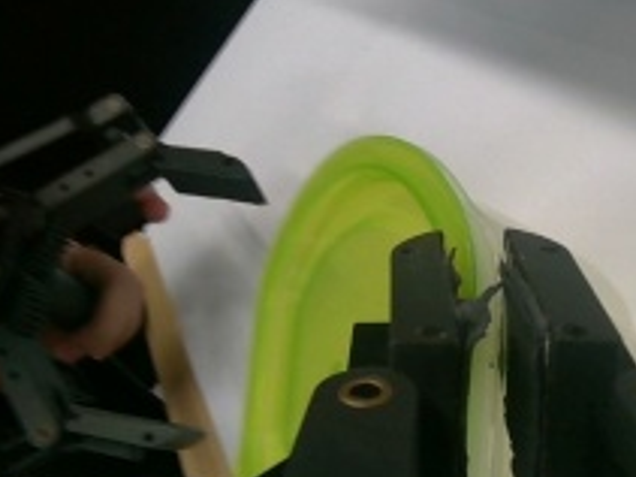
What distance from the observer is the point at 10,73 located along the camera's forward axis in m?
0.976

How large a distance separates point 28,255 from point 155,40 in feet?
2.620

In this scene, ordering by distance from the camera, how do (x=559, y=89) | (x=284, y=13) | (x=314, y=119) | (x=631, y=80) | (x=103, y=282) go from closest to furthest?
(x=631, y=80)
(x=559, y=89)
(x=103, y=282)
(x=314, y=119)
(x=284, y=13)

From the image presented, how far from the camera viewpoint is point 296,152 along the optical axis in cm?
34.4

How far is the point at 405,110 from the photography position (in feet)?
0.938

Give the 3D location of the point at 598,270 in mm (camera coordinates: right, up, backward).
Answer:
(81, -9, -179)

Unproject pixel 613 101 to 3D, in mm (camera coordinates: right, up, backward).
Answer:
(95, 44, -199)

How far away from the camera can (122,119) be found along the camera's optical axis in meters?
0.271

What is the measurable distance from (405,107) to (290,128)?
0.090m

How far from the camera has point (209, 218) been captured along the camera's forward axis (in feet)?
1.266

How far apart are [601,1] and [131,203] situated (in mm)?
189

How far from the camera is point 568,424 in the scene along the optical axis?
7.4 cm

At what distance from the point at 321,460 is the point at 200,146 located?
1.309 ft

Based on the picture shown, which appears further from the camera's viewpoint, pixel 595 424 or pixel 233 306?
pixel 233 306

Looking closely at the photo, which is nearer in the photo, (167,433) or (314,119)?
(167,433)

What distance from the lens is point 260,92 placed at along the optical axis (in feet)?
1.350

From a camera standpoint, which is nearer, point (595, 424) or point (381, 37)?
point (595, 424)

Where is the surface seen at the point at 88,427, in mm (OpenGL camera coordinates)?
(-74, -62, -228)

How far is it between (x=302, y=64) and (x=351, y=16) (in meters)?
0.040

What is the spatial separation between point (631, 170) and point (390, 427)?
152mm

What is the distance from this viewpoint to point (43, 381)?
236mm

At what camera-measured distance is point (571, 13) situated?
231mm

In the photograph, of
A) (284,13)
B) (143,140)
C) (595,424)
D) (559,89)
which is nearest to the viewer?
(595,424)
